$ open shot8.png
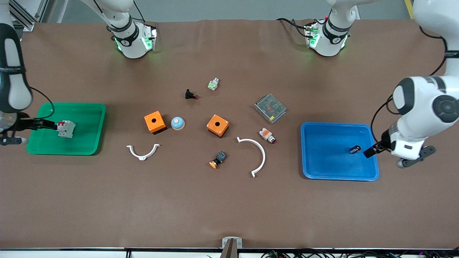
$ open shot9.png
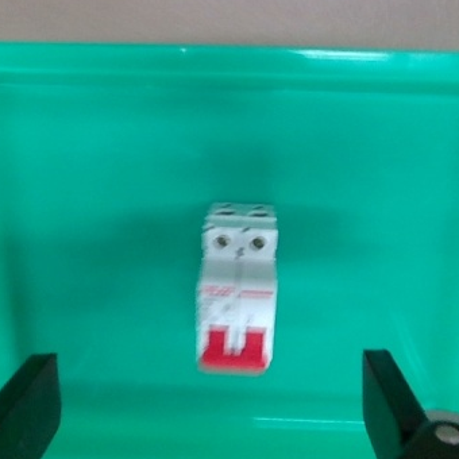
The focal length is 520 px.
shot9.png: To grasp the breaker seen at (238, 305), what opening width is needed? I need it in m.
0.036 meters
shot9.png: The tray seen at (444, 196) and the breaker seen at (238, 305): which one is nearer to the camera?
The breaker, I think.
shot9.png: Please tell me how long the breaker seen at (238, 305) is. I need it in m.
I'd guess 0.088 meters.
